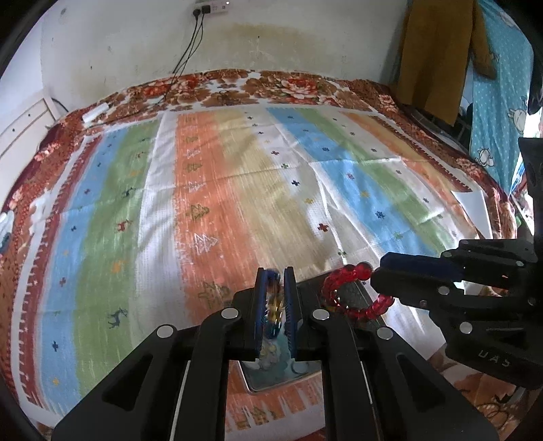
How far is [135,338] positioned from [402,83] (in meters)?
1.431

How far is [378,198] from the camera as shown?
0.412m

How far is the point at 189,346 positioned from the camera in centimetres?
6.2

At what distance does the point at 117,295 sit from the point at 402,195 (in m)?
0.586

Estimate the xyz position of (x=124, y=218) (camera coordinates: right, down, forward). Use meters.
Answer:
(-0.266, -0.010, 0.299)

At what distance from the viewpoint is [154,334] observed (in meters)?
0.061

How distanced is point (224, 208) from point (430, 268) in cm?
31.1

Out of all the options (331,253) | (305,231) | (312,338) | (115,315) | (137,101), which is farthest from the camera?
(137,101)

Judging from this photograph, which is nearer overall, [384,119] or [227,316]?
[227,316]

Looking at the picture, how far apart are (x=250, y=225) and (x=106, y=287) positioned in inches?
9.81

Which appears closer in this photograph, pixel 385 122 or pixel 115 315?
pixel 115 315

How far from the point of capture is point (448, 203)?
1.464ft

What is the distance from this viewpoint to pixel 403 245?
33.2cm

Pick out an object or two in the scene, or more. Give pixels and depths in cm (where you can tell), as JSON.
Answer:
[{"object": "red bracelet", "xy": [342, 291]}, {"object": "many-coloured bracelet", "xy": [274, 307]}, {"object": "tray", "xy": [271, 380], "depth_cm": 13.3}]

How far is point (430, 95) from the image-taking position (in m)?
0.702

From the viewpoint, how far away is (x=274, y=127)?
57.4 centimetres

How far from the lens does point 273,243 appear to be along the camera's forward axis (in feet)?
1.017

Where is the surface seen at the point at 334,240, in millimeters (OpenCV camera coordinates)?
(93, 26, 320)
